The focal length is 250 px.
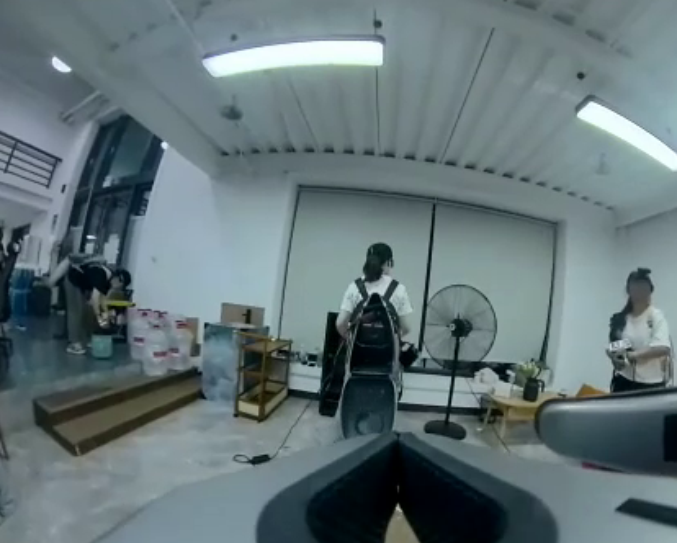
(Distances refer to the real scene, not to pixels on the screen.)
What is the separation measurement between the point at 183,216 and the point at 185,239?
0.336 m

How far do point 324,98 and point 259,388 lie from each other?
2835 mm

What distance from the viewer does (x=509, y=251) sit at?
8.802 feet

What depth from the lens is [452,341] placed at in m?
2.015

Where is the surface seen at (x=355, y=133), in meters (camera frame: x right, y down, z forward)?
(0.137, -1.470, 2.533)

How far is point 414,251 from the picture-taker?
289.3cm

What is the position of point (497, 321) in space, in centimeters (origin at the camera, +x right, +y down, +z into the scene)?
(194.3, 57.0, 257.8)

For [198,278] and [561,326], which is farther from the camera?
[198,278]

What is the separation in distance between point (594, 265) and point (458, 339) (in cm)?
242.1

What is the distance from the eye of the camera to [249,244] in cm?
304.8

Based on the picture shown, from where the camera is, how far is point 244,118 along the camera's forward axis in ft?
8.105

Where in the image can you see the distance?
(376, 314)

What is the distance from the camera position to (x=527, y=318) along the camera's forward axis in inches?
98.90

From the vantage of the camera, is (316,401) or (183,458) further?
(316,401)

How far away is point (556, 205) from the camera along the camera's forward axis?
8.000 ft

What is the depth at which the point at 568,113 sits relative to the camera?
1363 millimetres

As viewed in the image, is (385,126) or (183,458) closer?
(183,458)

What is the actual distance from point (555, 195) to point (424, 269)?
80.93 inches
